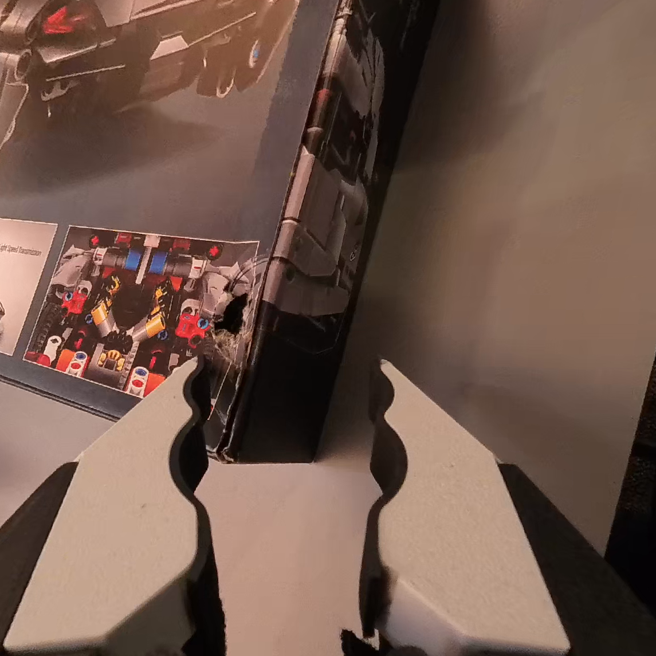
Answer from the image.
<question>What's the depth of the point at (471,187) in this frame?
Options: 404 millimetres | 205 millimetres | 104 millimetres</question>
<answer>205 millimetres</answer>
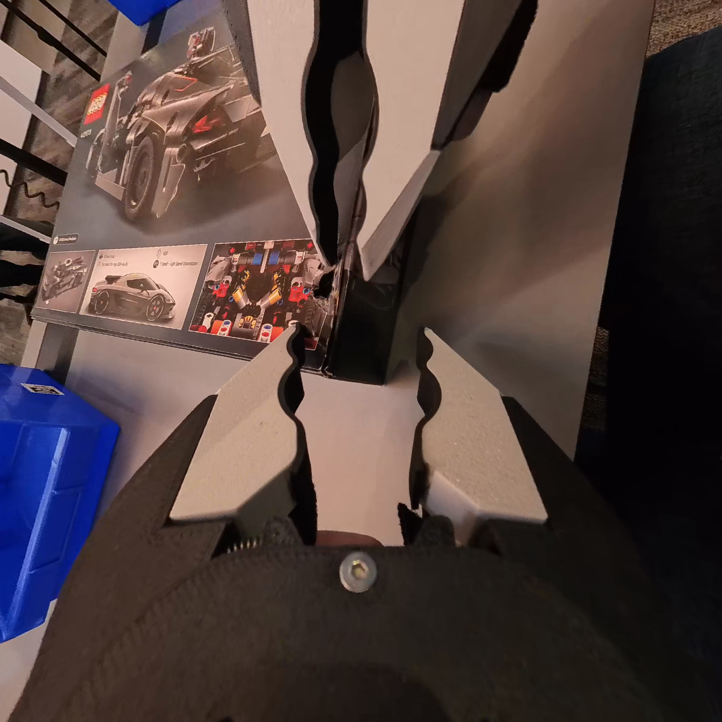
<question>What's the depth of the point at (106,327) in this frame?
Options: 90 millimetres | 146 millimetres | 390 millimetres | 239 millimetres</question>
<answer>239 millimetres</answer>
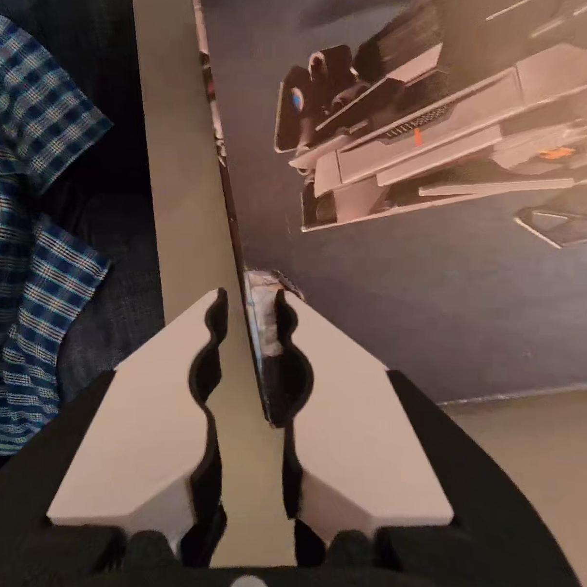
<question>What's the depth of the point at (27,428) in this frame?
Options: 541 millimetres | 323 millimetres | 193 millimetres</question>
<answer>323 millimetres</answer>
